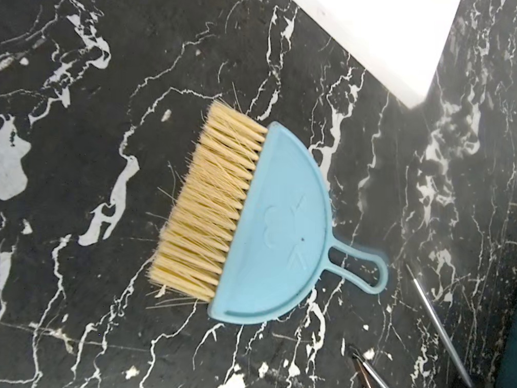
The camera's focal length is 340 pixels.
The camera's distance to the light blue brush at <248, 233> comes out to 20.7 cm.
